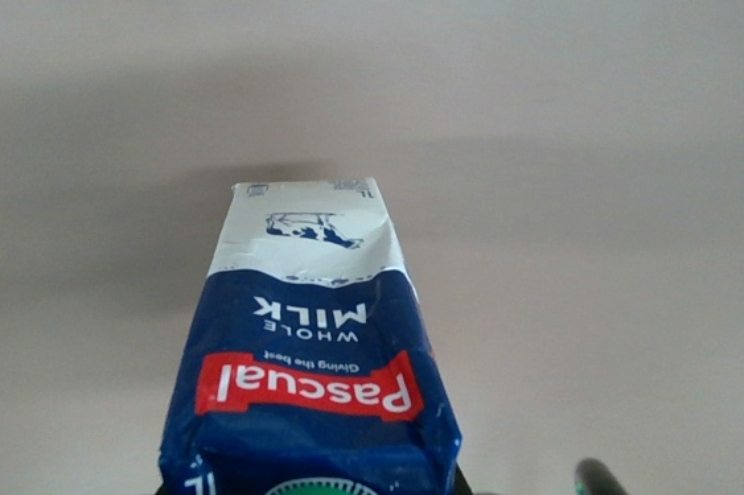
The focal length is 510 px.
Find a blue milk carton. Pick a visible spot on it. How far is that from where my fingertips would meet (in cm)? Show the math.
Where the fingertips would meet: at (319, 458), depth ≈ 16.4 cm
Blue milk carton: at (307, 458), depth ≈ 10.4 cm
Forward = object depth - fingertip depth = 10.4 - 16.4 = -6.0 cm
Right of the fingertips ≈ 0.1 cm
Down from the fingertips ≈ -2.2 cm
Distance = sqrt(forward^2 + right^2 + down^2) = sqrt((-6.0)^2 + 0.1^2 + (-2.2)^2) = 6.4 cm
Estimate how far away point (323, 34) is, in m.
0.340
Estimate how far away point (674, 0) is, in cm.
33.6
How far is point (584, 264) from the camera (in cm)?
42.7
